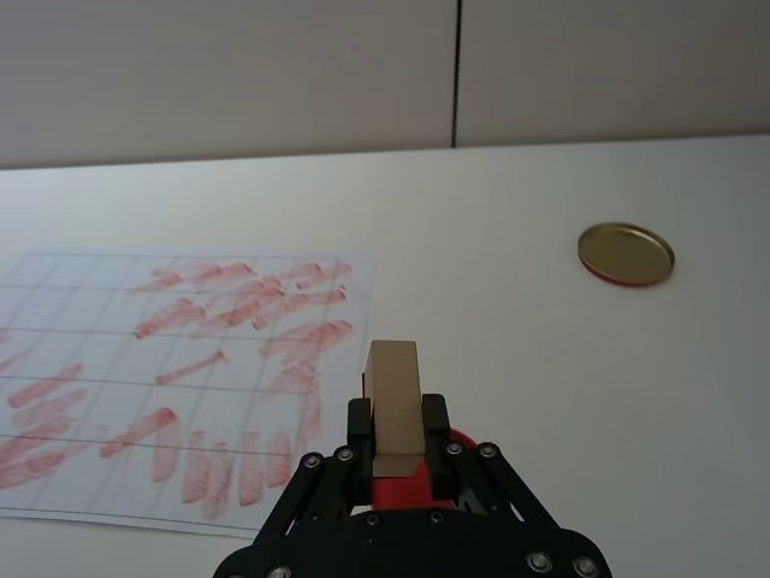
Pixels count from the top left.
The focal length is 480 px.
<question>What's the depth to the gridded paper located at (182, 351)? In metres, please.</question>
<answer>From the lens, the gridded paper located at (182, 351) is about 0.320 metres away.</answer>
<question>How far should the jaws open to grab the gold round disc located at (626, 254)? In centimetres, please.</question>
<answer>Side to side, the width of the gold round disc located at (626, 254) is about 7.0 centimetres.</answer>
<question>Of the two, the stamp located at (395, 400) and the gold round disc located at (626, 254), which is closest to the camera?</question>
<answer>Of the stamp located at (395, 400) and the gold round disc located at (626, 254), the one in front from the camera's view is the stamp.</answer>
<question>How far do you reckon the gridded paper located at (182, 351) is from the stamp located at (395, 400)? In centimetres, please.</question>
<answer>As the crow flies, the gridded paper located at (182, 351) to the stamp located at (395, 400) is 20.5 centimetres.</answer>
